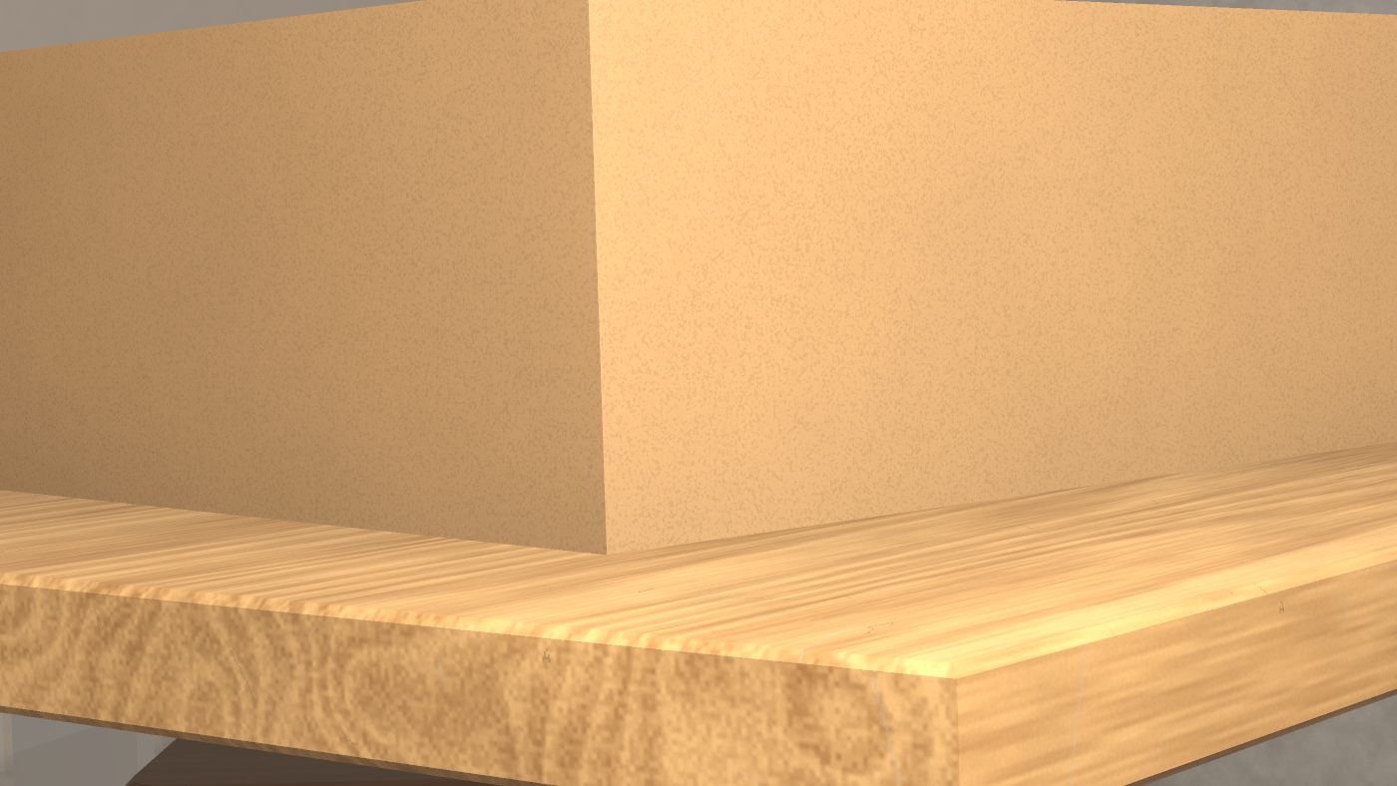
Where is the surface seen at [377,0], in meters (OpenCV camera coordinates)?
(-0.573, -0.702, 4.976)

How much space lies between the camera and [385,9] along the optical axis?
0.628 meters

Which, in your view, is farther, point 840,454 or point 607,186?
point 840,454

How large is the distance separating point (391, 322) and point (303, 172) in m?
0.048

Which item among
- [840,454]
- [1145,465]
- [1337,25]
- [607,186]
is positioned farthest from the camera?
[1337,25]

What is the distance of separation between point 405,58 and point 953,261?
0.137 metres

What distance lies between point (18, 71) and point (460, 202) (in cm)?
19.3

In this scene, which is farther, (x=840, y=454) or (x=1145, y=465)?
(x=1145, y=465)

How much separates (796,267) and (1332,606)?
149 millimetres

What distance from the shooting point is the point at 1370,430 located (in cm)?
77.8

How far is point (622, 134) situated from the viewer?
58.5cm

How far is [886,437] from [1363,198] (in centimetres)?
20.2

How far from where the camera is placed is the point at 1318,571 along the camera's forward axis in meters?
0.532

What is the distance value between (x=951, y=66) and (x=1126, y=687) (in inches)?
8.71

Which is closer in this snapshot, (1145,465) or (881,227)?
(881,227)

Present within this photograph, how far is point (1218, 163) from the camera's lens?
727 mm

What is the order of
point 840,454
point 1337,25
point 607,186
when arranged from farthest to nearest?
point 1337,25, point 840,454, point 607,186

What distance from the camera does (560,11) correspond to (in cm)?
58.4

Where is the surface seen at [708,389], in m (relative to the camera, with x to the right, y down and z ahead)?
(0.002, -0.001, 0.604)

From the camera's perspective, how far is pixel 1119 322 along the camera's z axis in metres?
0.700

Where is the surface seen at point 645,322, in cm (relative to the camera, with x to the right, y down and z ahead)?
(-1.1, -1.5, 59.1)

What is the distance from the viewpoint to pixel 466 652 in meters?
0.500

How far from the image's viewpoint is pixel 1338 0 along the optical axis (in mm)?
3792
